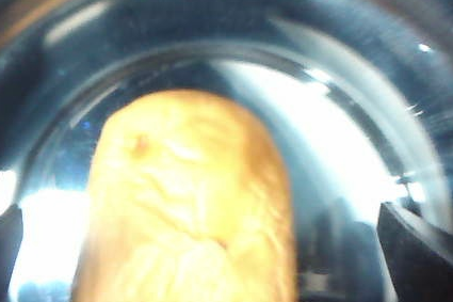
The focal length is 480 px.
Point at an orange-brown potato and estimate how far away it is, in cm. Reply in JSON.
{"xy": [185, 277], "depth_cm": 9.3}
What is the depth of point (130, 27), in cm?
14.5
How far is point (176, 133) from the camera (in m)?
0.105
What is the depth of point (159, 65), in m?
0.155
